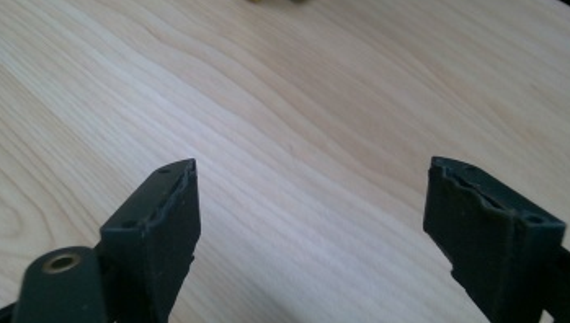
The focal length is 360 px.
> If you measured from the camera, would the surface at column 188, row 17 or the surface at column 480, row 67 be closer?
The surface at column 188, row 17.
> How far into the scene is the surface at column 85, row 206, counting from the camera?
14 centimetres.
> What's the distance to the surface at column 472, row 80 from the camera position?
25 centimetres.
> How far does the surface at column 85, row 206 sit from the surface at column 115, row 286?
9 centimetres.
> Would you say the surface at column 115, row 286 sits under 9.3 centimetres away from the camera? Write 1 for yes and 0 for no.
1
> At what distance from the camera does the surface at column 466, row 92 appear?
24 centimetres.
> Say whether the surface at column 136, row 56 is located less than 11 centimetres from the camera that shot this. Write 1 for yes and 0 for no.
0
